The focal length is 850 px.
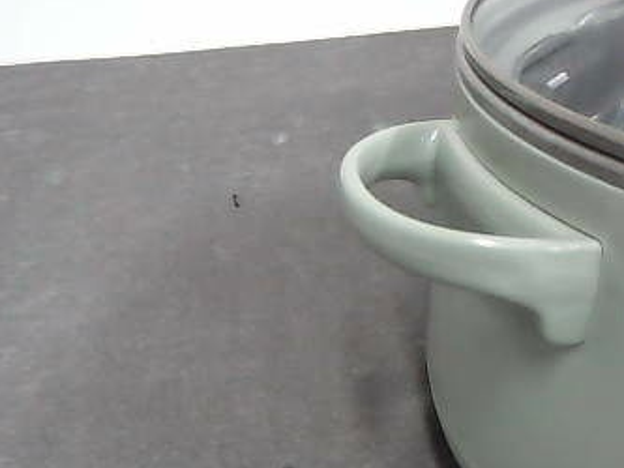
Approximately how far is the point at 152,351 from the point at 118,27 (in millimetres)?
428

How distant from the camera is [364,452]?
0.984 ft

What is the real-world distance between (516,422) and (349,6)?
55.7 centimetres

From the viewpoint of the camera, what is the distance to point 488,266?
0.175 metres

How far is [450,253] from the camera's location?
0.579 ft

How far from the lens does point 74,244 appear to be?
445 millimetres

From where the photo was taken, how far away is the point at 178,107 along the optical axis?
62.1cm

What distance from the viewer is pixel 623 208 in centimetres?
16.6

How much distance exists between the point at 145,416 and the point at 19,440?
0.047 m

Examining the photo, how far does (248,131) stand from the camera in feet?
1.870

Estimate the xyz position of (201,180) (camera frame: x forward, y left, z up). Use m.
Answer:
(0.506, 0.066, 0.032)

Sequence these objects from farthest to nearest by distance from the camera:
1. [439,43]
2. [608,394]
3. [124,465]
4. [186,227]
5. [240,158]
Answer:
1. [439,43]
2. [240,158]
3. [186,227]
4. [124,465]
5. [608,394]

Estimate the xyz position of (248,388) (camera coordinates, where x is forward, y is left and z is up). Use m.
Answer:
(0.334, 0.025, -0.061)

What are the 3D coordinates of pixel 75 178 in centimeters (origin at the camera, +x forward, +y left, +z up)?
(51.9, 14.5, 3.4)

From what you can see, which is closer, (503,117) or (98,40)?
(503,117)

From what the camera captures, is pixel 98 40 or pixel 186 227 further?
pixel 98 40

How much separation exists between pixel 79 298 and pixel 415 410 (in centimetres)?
17.3

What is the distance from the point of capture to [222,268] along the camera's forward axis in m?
0.417

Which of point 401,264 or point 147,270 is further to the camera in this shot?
point 147,270

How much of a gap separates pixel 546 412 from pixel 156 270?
0.829 ft

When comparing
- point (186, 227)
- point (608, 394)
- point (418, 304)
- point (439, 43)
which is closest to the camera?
point (608, 394)

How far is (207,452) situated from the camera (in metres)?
0.304

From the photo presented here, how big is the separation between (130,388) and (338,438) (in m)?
0.090
